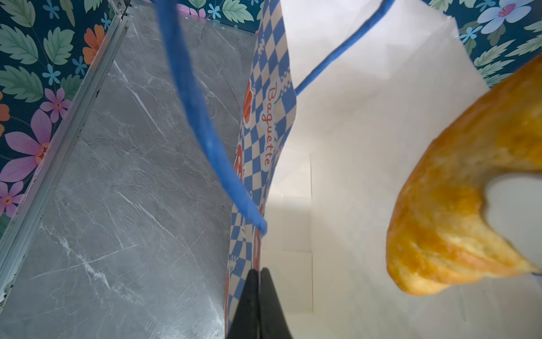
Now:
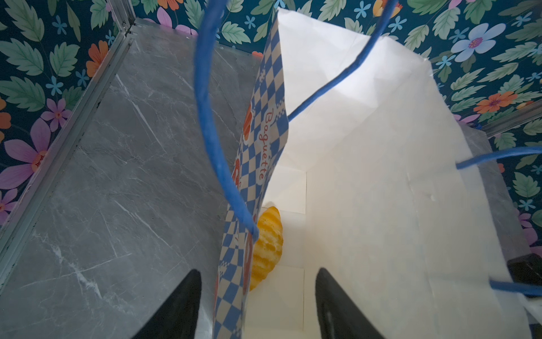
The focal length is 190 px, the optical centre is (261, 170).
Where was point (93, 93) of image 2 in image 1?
[92, 81]
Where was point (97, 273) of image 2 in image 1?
[104, 264]
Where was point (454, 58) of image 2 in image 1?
[480, 30]
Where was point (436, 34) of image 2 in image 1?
[461, 2]
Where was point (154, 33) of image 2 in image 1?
[151, 14]
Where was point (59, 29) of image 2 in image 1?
[51, 13]
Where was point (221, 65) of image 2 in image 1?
[222, 47]
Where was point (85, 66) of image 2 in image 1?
[82, 53]
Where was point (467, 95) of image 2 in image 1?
[492, 72]
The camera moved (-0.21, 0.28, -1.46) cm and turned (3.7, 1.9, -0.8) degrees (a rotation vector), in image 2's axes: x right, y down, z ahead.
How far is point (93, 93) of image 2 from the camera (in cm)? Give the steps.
Match in image 1: (92, 81)
Lens distortion: small
Without the rotation = (92, 81) rotated by (-3.7, -1.9, 0.8) degrees = (87, 91)
Disparity in x = 87 - 93 = -6 px, too small to triangulate
Depth by eye ≈ 39.8 cm
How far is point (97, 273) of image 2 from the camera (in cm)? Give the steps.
Match in image 1: (104, 264)
Lens distortion: small, but non-square pixels can throw off triangulation
Depth by eye ≈ 28.7 cm
